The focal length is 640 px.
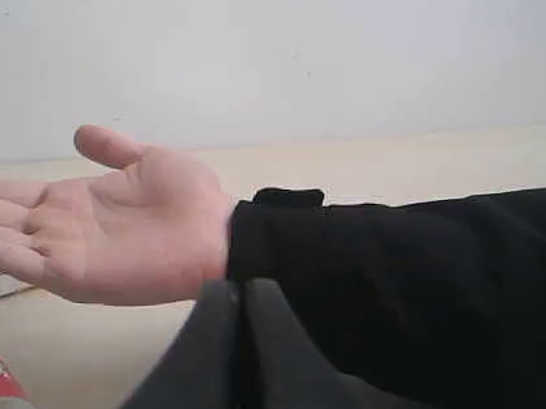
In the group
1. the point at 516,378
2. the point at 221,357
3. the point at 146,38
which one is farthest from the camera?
the point at 146,38

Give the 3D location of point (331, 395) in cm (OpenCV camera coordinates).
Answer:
(0.7, 2.3, 8.2)

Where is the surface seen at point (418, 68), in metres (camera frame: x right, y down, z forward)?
(0.158, -0.148, 0.700)

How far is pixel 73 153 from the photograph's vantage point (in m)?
0.72

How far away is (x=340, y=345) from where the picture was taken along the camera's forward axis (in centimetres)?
27.0

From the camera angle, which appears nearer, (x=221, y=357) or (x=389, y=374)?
(x=221, y=357)

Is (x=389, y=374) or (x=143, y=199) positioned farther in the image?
(x=143, y=199)

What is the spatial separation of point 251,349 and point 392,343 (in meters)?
0.18

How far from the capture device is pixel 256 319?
0.10m

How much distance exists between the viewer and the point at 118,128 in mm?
707

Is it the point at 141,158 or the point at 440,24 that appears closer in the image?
the point at 141,158

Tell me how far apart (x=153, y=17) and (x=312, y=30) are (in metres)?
0.17

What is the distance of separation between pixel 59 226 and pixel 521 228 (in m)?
0.20

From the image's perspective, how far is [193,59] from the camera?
670 millimetres

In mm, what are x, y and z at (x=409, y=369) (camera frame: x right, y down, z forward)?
(54, 64, 266)

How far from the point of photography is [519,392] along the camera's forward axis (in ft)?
0.84

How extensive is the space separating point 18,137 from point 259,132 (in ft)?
0.88

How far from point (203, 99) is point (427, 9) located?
25.4cm

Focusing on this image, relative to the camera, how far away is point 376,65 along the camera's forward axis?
69.3cm

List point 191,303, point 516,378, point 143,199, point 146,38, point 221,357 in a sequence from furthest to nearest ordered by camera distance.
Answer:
point 146,38 → point 191,303 → point 143,199 → point 516,378 → point 221,357

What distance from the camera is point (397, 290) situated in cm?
26.4

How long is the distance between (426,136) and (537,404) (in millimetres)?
511

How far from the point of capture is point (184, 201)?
294 millimetres
